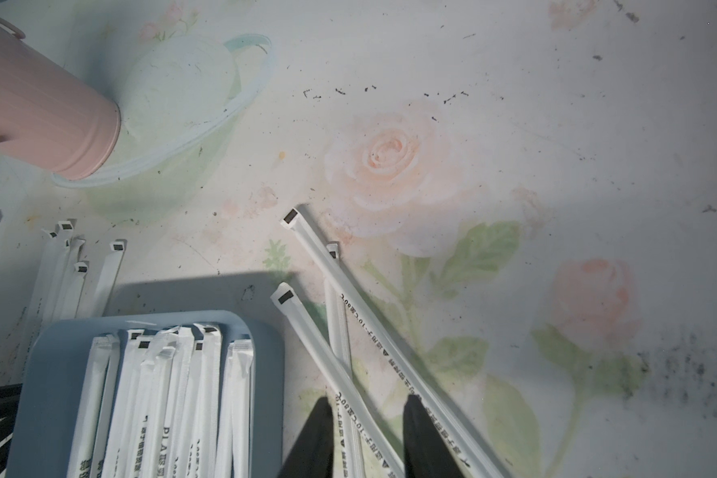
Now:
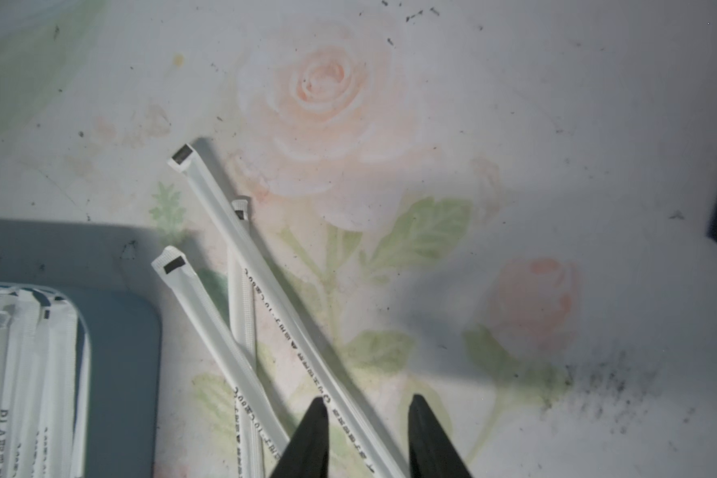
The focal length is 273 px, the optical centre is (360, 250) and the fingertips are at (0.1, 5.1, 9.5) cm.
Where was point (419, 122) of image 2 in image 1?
[465, 169]
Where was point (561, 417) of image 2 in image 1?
[645, 404]
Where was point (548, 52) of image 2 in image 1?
[560, 105]
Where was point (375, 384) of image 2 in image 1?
[458, 385]
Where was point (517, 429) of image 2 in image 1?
[603, 420]
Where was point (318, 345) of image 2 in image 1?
[404, 353]
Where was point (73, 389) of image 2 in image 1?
[217, 405]
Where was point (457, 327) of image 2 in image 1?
[525, 328]
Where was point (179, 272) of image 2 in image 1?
[289, 302]
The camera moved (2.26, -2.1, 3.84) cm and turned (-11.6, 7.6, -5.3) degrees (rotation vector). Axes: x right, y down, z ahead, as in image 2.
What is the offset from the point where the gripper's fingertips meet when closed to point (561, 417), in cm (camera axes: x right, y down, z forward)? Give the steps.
Same point in image 1: (645, 404)
Lens distortion: small
Without the rotation = (645, 404) rotated by (11.6, -7.6, 5.3) degrees = (549, 345)
Disparity in y = 345 − 417 = -72 px
Pixels from centre = 345 − 250 = 95 px
Depth = (focal length × move down − pixels from centre × move ahead) ÷ disparity = (273 × (-2.1) − 95 × 3.84) ÷ (-72) = (-573.3 − 364.8) ÷ (-72) = -938.1 ÷ (-72) = 13.0 cm
Right of the camera ≈ 9.6 cm
Down from the camera ≈ 7.4 cm
From the fingertips = (right, down, depth) − fingertips = (9.6, 7.4, 13.0) − (0.1, 5.1, 9.5) = (9.5, 2.3, 3.5) cm
Would closing now pinch that exact spot? no
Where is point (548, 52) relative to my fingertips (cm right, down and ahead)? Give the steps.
Same point in image 1: (560, 105)
Lens distortion: small
Without the rotation = (560, 105) rotated by (11.6, -7.6, 5.3) degrees = (545, 62)
Disparity in y = 62 − 52 = 10 px
Pixels from centre = 62 − 250 = -188 px
Depth = (focal length × move down − pixels from centre × move ahead) ÷ disparity = (273 × (-2.1) − (-188) × 3.84) ÷ 10 = (-573.3 − (-721.92)) ÷ 10 = 148.62 ÷ 10 = 14.9 cm
Right of the camera ≈ 10.3 cm
Down from the camera ≈ -10.1 cm
From the fingertips = (right, down, depth) − fingertips = (10.3, -10.1, 14.9) − (0.1, 5.1, 9.5) = (10.2, -15.2, 5.4) cm
Would closing now pinch that exact spot? no
